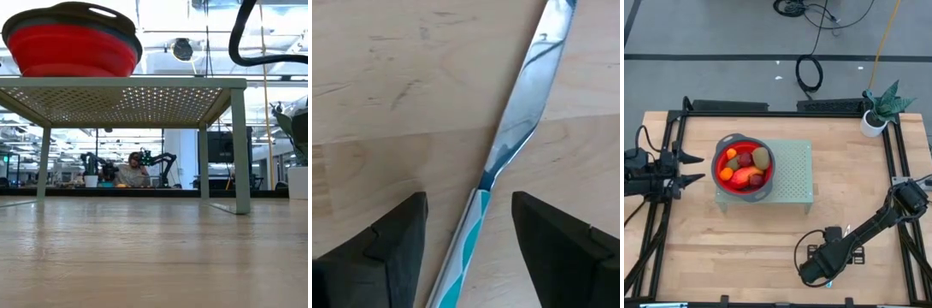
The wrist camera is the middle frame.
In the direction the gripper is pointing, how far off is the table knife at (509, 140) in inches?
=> 0.5
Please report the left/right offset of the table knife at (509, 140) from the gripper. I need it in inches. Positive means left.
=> -0.7
